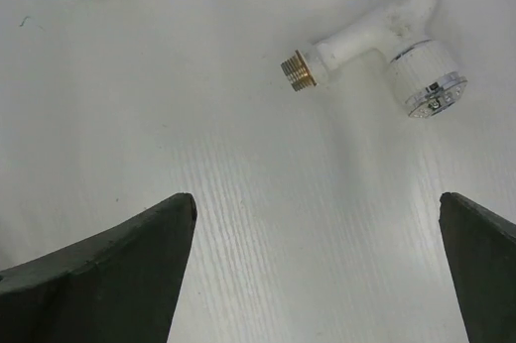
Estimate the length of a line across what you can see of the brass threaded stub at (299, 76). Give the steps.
True size ≈ 2.0 cm
Opposite edges: (290, 57), (305, 88)
Size in pixels = √((305 − 290)² + (88 − 57)²) = 34 px
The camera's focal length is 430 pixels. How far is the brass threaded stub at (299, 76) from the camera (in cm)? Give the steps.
Distance = focal length × true size ÷ size in pixels = 430 × 2.0 ÷ 34 = 25.3 cm
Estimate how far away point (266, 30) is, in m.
0.275
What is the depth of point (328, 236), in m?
0.278
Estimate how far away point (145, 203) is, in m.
0.287
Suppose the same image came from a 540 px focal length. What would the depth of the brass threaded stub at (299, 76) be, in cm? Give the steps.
Distance = focal length × true size ÷ size in pixels = 540 × 2.0 ÷ 34 = 31.8 cm
